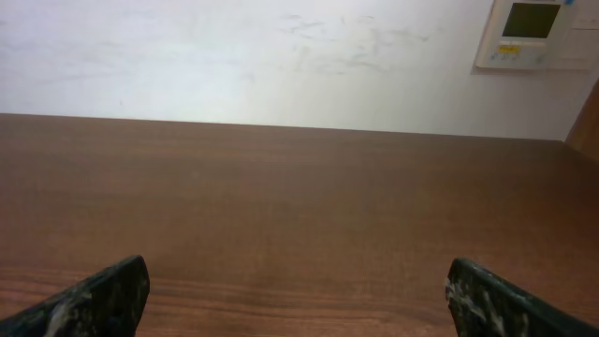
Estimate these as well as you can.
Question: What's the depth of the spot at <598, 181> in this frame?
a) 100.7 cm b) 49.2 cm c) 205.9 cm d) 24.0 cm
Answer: b

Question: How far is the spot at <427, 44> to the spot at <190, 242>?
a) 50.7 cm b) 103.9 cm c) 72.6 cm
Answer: a

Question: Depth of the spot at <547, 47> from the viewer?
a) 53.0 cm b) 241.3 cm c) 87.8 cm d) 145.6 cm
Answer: a

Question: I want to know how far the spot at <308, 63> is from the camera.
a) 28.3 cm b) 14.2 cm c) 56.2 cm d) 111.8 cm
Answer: c

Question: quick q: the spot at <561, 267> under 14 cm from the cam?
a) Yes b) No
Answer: b

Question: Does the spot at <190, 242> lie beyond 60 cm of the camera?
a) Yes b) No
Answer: b

